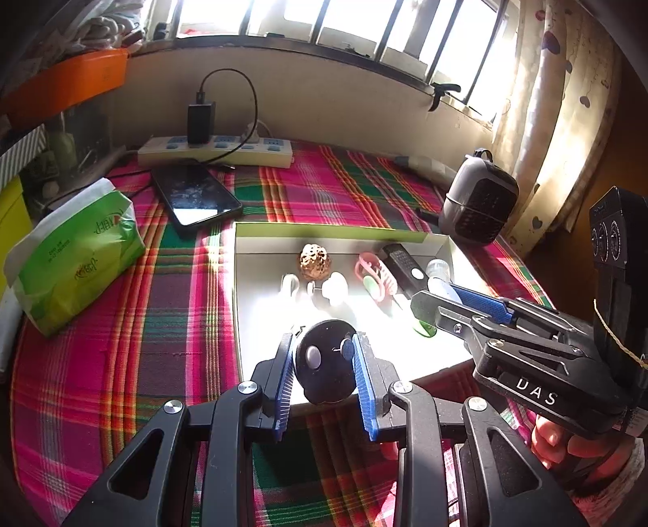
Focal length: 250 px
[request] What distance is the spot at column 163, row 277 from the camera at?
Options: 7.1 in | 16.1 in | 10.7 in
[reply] 7.1 in
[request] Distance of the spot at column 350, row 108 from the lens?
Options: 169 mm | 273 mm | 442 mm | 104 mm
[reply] 442 mm
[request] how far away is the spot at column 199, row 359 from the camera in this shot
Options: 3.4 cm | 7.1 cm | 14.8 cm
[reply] 14.8 cm
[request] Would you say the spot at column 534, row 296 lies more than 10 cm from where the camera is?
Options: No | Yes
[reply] Yes
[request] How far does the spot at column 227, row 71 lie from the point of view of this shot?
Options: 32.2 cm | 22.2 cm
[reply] 32.2 cm
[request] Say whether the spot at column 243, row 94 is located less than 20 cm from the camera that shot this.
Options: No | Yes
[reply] No
